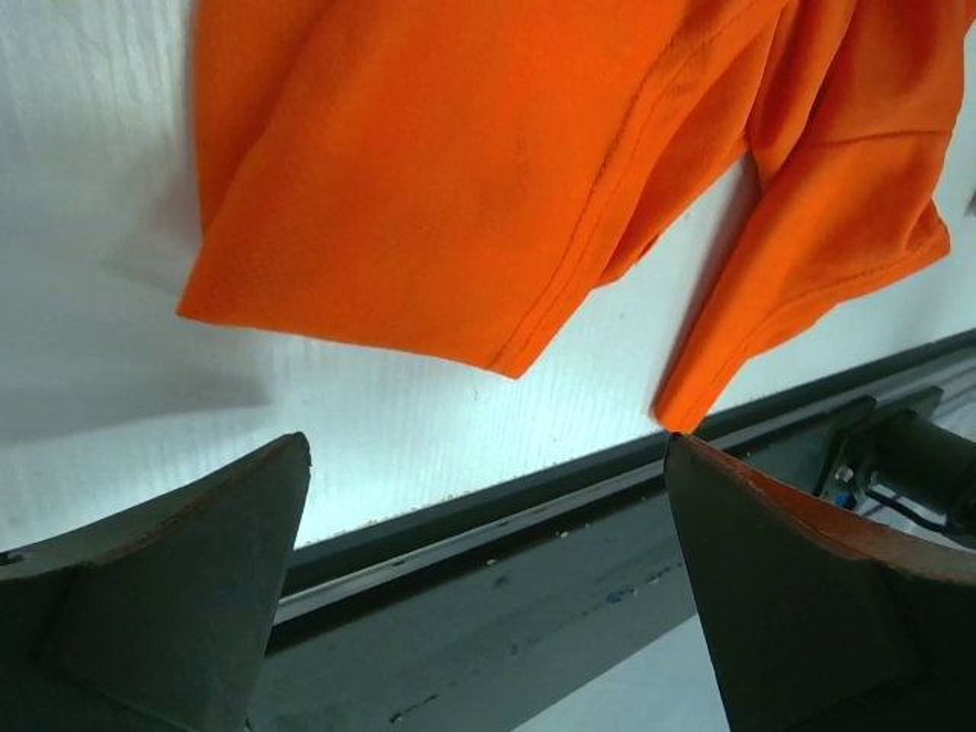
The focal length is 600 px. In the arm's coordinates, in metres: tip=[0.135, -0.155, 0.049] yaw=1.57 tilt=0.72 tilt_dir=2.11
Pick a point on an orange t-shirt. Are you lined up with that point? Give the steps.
Orange t-shirt: pixel (456, 166)
Going straight down, the gripper lands at: (402, 375)
Offset right in the picture ≈ 0.011 m
Offset up in the picture ≈ 0.061 m
Picture right, in the arm's axes = (cos(yaw), sin(yaw)) = (cos(1.57), sin(1.57)) = (0.001, 1.000)
Picture up, in the arm's axes = (-sin(yaw), cos(yaw)) = (-1.000, 0.001)
Move = offset right · picture right + offset up · picture up = 0.011 · (0.001, 1.000) + 0.061 · (-1.000, 0.001) = (-0.061, 0.011) m
New position = tip + move = (0.135, -0.155) + (-0.061, 0.011) = (0.074, -0.144) m
Distance to move = √((-0.061)² + 0.011²) = 0.062 m
Lined up (within 0.02 m)? 0.062 ≥ 0.02, so no
